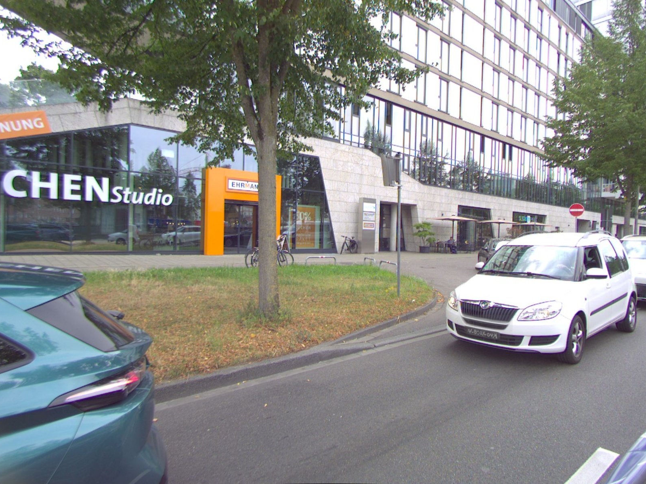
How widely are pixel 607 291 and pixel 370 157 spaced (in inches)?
835

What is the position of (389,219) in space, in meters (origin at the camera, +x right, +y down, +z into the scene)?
(5.30, -1.73, 31.69)

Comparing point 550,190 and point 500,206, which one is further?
point 550,190

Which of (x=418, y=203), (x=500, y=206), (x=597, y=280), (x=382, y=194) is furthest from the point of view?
(x=500, y=206)

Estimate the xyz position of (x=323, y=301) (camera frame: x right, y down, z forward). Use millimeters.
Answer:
(8, 1095, 7735)

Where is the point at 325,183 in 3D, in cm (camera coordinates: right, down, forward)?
(15, -330, 2352)

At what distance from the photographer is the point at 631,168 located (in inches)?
661

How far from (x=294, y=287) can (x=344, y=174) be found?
16.1 meters

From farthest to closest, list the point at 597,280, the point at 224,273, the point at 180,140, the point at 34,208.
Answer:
the point at 34,208 → the point at 224,273 → the point at 180,140 → the point at 597,280

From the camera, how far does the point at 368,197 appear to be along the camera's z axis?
2475cm

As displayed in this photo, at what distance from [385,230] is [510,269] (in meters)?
23.5

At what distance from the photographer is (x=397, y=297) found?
27.7ft

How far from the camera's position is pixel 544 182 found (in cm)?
4353

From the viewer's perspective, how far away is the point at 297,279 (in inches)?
418

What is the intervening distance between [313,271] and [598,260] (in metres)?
8.16

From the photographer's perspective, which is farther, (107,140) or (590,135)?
(107,140)

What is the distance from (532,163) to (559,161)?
24006 millimetres

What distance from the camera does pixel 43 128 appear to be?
49.8 ft

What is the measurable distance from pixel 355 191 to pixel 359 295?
17.2 metres

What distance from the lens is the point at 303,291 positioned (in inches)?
344

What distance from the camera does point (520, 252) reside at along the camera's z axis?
683cm

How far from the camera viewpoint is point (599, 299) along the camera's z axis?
208 inches

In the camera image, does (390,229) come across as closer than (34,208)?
No
